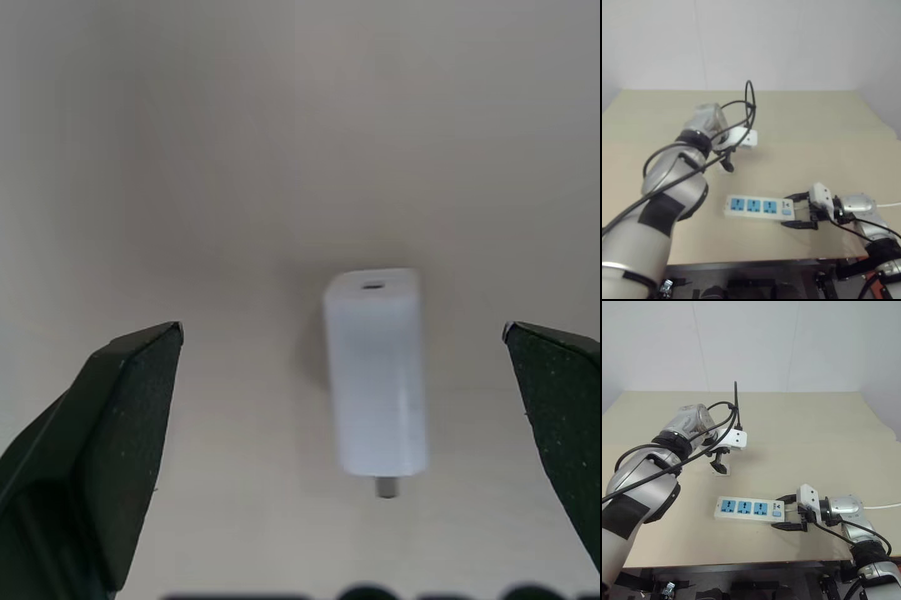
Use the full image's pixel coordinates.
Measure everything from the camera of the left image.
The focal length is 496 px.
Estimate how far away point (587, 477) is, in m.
0.076
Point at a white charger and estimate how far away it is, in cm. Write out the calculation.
Position in the image: (374, 370)
Edges: (329, 386), (422, 382)
Size in pixels = √((422 - 329)² + (386 - 382)²) = 93 px
Physical size ≈ 2.2 cm
Distance = focal length × physical size / size in pixels = 496 × 2.2 / 93 = 11.7 cm
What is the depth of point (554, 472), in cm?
8.6
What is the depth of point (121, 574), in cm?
7.0
